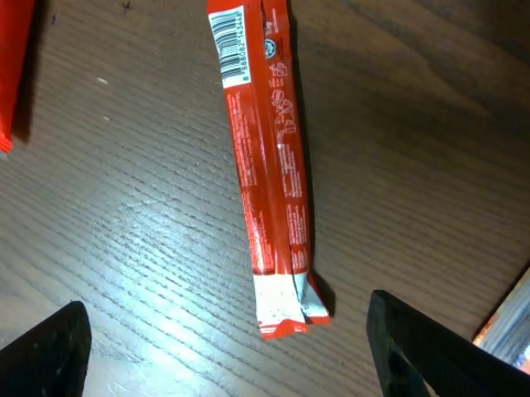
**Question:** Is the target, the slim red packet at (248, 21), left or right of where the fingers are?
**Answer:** right

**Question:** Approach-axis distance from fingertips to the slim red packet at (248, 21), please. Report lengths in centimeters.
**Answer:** ~8.8 centimeters

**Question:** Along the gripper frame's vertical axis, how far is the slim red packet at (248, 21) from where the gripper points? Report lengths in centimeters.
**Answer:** up 7.6 centimeters

